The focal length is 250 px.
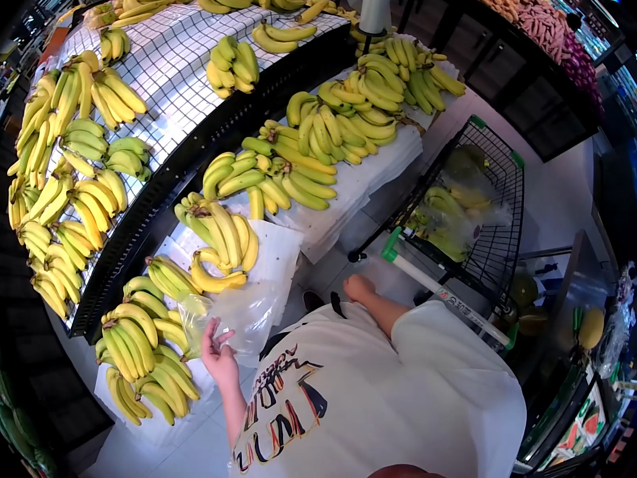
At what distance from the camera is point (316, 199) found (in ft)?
2.463

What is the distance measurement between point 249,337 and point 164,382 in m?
0.453

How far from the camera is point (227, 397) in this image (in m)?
0.383

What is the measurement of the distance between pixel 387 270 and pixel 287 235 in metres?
1.015

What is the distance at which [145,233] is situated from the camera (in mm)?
630

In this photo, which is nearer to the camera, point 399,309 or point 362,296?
point 399,309

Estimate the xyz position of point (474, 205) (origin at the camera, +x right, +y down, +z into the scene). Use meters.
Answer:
(0.766, -0.169, 1.026)

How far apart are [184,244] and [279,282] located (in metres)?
0.395

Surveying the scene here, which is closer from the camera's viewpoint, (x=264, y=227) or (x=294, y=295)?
(x=264, y=227)

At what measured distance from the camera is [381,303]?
0.624 m

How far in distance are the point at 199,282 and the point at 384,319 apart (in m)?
0.554

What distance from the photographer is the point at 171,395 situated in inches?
24.31

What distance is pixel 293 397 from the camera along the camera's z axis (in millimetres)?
266

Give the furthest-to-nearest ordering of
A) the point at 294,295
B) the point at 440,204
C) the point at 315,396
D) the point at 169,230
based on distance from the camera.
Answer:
the point at 294,295 > the point at 440,204 > the point at 169,230 > the point at 315,396

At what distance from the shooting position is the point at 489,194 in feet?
3.245

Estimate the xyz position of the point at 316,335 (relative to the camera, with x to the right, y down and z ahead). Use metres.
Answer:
(-0.004, 0.171, 0.411)

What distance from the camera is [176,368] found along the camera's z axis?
643 millimetres

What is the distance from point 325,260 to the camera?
1514mm

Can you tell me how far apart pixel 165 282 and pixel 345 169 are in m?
0.717

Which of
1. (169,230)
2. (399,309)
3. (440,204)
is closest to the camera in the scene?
(399,309)

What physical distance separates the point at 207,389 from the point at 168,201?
68.9cm

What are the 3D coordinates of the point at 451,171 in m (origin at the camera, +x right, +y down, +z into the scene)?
(0.585, -0.299, 0.944)
